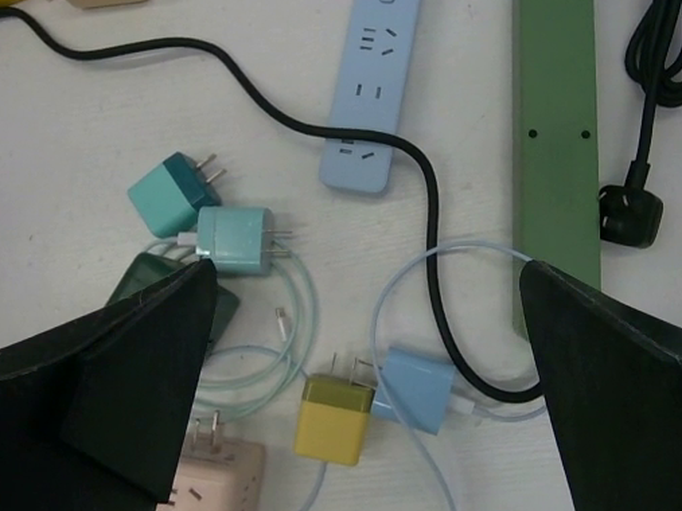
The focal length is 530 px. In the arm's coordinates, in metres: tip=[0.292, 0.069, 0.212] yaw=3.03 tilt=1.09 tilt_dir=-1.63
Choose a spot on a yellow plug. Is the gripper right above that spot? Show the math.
Yellow plug: pixel (336, 405)
Where the gripper would land: (400, 303)
Error right in the image ≈ -0.037 m
Error up in the image ≈ -0.059 m
Image right, in the arm's axes = (cos(yaw), sin(yaw)) = (cos(3.03), sin(3.03)) = (-0.994, 0.111)
Image up, in the arm's axes = (-sin(yaw), cos(yaw)) = (-0.111, -0.994)
Move = error right × image right + error up × image up = -0.037 × (-0.994, 0.111) + (-0.059) × (-0.111, -0.994) = (0.043, 0.055) m
Goal = tip + move = (0.292, 0.069) + (0.043, 0.055) = (0.335, 0.124) m
Length of the move = √(0.043² + 0.055²) = 0.070 m
Lined up (within 0.02 m)? 0.070 ≥ 0.02, so no
